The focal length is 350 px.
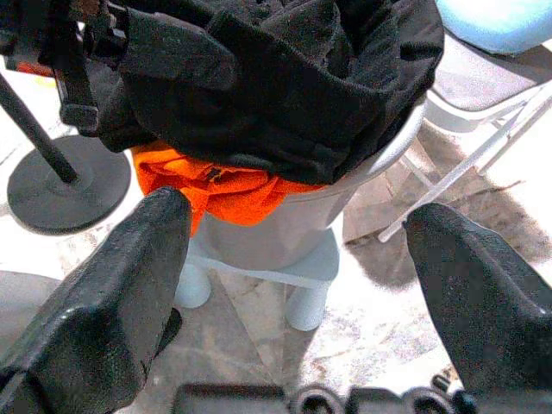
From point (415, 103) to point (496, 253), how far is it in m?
0.318

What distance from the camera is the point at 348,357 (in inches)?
30.11

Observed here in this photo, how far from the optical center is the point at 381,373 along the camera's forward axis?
75.3 cm

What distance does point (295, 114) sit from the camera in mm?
240

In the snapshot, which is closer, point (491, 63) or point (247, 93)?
point (247, 93)

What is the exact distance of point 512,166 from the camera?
3.464 ft

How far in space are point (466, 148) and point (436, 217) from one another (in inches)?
44.75

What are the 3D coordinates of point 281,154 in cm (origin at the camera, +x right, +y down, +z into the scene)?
(0.5, -3.6, 25.6)

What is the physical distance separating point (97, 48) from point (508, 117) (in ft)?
2.398

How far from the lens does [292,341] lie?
0.773m

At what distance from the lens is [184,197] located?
9.6cm

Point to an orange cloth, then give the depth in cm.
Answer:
(228, 191), 26.7 cm

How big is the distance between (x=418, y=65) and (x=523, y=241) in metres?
0.846

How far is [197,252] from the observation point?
55.6 centimetres

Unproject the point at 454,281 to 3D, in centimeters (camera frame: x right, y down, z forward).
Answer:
(4.1, 1.8, 8.0)

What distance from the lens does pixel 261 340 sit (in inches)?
30.39

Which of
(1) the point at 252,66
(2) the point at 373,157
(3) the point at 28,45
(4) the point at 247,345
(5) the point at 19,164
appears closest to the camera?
(3) the point at 28,45

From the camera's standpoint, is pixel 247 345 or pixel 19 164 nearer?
pixel 247 345
